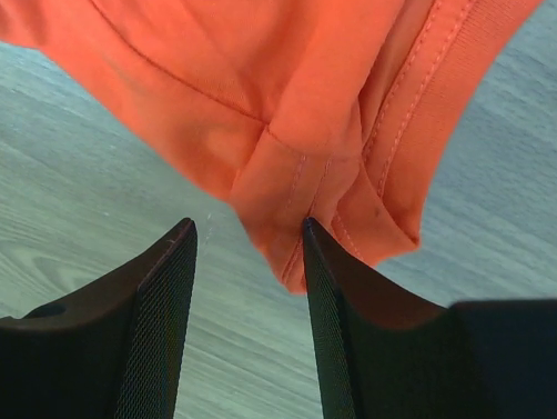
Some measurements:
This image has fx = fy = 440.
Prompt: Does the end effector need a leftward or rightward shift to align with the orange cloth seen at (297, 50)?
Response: right

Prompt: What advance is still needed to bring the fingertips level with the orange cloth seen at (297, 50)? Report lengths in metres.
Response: 0.036

